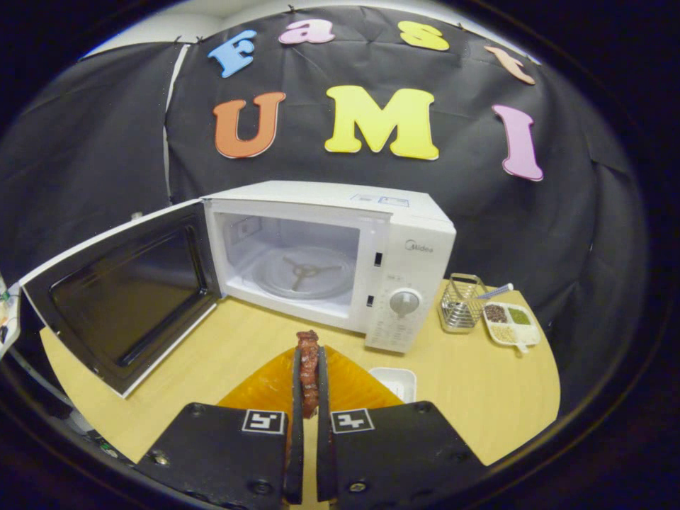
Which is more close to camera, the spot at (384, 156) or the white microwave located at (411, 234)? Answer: The white microwave located at (411, 234).
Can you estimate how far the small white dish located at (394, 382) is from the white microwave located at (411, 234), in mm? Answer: Approximately 225 mm.
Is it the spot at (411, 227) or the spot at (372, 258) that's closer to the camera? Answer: The spot at (411, 227).
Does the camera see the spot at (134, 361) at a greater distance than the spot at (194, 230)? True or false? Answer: False.
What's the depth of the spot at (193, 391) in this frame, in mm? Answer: Approximately 213 mm.
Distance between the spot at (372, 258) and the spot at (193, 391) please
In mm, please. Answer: Approximately 345 mm.
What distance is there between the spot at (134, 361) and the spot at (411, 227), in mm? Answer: Approximately 452 mm.
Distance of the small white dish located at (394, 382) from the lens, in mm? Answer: Approximately 258 mm.
